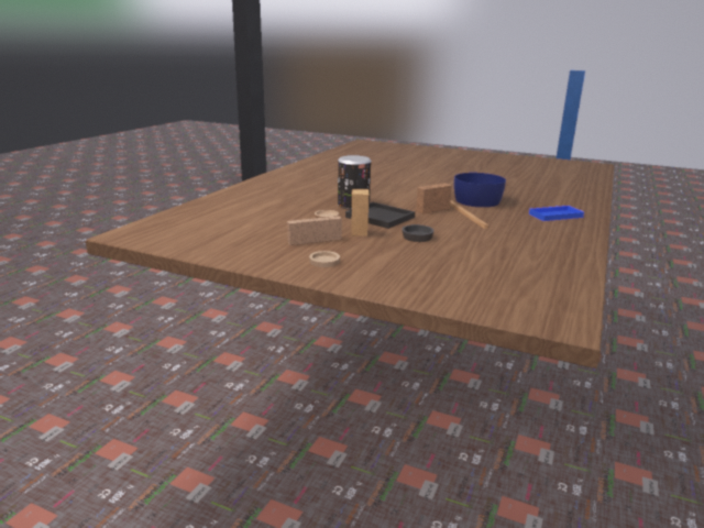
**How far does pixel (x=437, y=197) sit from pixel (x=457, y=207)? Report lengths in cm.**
6.0 centimeters

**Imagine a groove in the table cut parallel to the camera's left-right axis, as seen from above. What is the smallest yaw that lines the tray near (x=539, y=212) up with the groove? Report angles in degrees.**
18 deg

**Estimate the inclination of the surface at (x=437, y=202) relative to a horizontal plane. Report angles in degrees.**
90 deg

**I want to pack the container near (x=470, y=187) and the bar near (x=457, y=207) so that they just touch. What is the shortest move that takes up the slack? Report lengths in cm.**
1.6 centimeters

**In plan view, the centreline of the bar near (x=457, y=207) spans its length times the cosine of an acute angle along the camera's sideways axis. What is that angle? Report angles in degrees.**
76 deg

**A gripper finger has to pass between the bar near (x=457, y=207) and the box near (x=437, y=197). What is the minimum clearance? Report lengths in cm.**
1.4 centimeters

